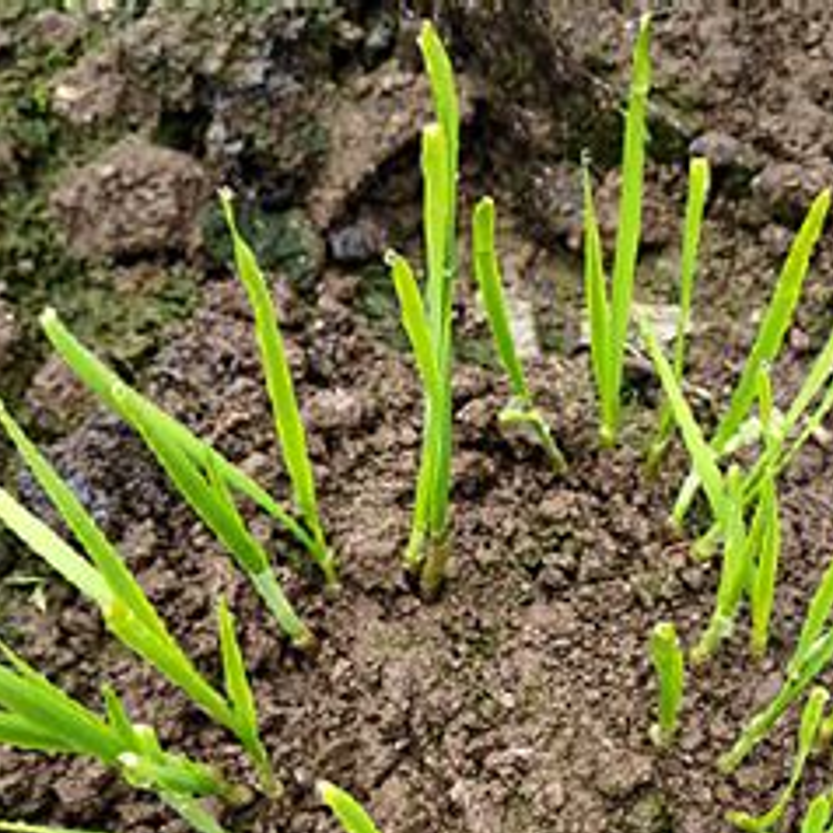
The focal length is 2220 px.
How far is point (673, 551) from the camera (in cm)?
45.0
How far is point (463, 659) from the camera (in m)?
0.440
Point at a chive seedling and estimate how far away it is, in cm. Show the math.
Position in the image: (435, 316)
Edge pixels: (428, 596), (435, 29)
Size in pixels = √((435 − 428)² + (596 − 29)²) = 567 px
Actual size ≈ 10.2 cm
Distance = focal length × actual size / size in pixels = 2220 × 10.2 / 567 = 39.9 cm
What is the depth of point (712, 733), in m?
0.432
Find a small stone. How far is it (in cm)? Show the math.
Position in the image: (134, 204)
Edge pixels: (57, 215), (208, 190)
Size in pixels = √((208 − 57)² + (215 − 190)²) = 153 px
Actual size ≈ 3.3 cm
Distance = focal length × actual size / size in pixels = 2220 × 3.3 / 153 = 47.9 cm
